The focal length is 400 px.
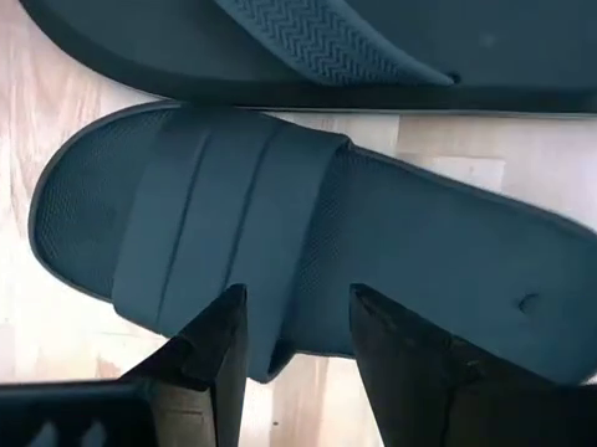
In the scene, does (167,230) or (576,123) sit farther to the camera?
(576,123)

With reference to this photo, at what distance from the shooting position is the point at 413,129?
17.9 centimetres

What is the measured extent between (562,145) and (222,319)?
0.538 ft

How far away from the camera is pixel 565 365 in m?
0.165

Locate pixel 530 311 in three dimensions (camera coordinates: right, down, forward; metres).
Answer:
(0.089, 0.034, 0.162)

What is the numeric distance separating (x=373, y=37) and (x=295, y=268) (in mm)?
82

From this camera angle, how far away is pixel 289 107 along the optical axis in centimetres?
17.0

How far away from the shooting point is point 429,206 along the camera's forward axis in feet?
0.516

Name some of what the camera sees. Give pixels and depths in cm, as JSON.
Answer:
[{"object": "thong-style black slide", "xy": [335, 51], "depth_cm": 14.2}]

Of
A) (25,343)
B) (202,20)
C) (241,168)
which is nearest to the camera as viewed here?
(241,168)

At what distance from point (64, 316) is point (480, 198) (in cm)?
20.2

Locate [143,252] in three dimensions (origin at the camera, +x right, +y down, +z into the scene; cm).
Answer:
(-5.7, 1.1, 14.2)

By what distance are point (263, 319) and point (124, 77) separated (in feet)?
0.391

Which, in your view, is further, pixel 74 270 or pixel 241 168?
pixel 74 270

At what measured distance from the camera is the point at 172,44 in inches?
6.33

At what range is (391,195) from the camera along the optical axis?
0.157m

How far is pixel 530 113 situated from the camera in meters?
0.166

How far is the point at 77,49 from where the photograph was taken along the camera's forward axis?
0.544 feet
